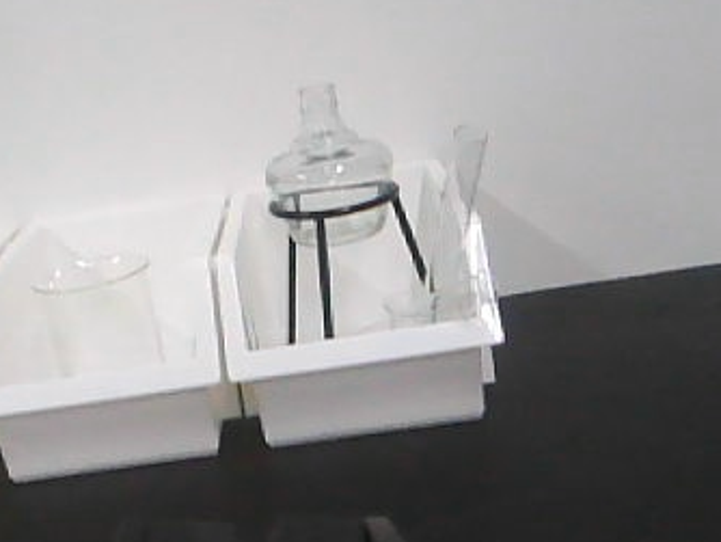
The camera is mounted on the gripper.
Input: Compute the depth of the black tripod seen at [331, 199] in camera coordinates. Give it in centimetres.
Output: around 63.1 centimetres
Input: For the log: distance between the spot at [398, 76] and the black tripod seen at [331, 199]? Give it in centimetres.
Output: around 18.7 centimetres
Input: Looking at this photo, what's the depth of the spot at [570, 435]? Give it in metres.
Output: around 0.597 metres
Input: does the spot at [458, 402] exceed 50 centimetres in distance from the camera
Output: yes
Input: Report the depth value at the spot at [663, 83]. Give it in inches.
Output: around 31.5 inches
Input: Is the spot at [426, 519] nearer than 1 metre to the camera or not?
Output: yes
